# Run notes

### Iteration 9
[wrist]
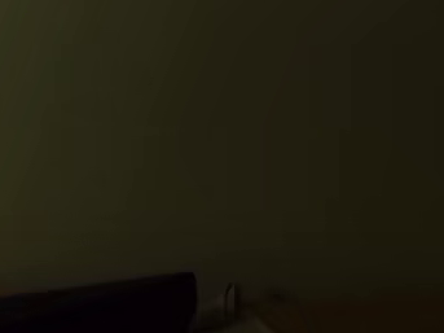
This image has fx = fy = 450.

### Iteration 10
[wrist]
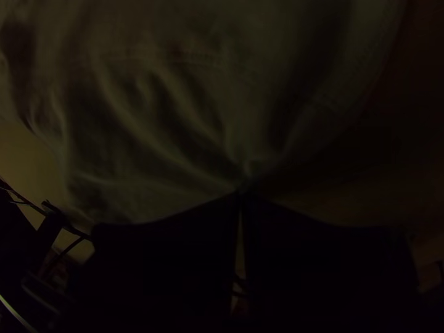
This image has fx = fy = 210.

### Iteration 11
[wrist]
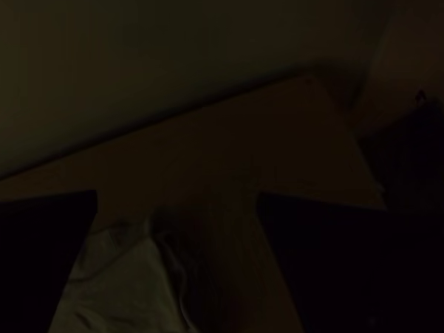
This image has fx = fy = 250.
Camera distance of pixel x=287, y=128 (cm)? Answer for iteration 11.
40.5
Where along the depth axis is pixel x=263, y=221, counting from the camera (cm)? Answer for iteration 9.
59.7
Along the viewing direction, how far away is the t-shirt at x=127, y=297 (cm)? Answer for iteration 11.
32.6
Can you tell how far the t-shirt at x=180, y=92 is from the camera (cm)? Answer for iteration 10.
8.2
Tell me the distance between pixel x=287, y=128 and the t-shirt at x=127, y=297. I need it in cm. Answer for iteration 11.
36.2
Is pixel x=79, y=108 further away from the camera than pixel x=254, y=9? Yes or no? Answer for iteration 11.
yes
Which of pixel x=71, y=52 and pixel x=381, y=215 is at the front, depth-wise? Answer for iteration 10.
pixel x=71, y=52
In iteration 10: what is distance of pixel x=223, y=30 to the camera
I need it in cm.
6.3
